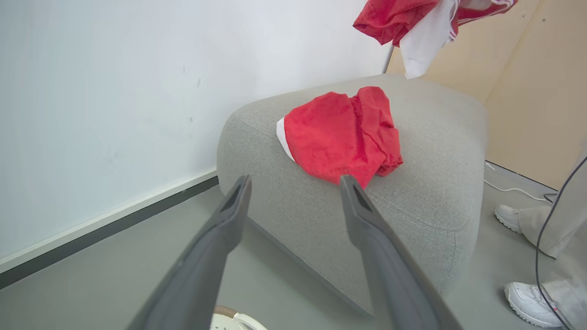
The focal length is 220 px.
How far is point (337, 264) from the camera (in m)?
0.41
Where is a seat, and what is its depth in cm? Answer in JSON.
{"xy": [413, 202], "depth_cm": 34.6}
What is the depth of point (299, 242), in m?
0.46
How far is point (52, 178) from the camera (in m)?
0.41
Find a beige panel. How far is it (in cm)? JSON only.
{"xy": [536, 91], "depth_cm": 110.3}
